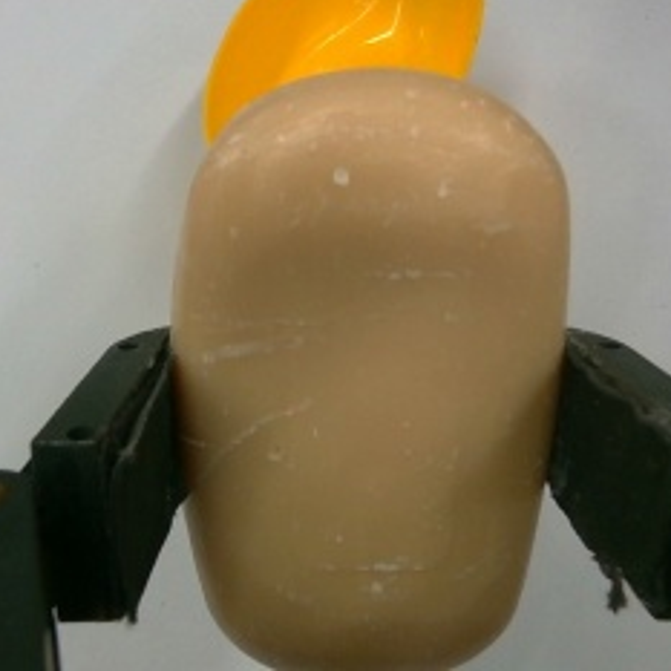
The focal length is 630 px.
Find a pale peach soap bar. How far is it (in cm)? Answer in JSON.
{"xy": [367, 318], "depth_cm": 7.7}
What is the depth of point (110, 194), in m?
0.247
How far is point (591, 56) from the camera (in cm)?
25.9
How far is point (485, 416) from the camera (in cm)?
8.1
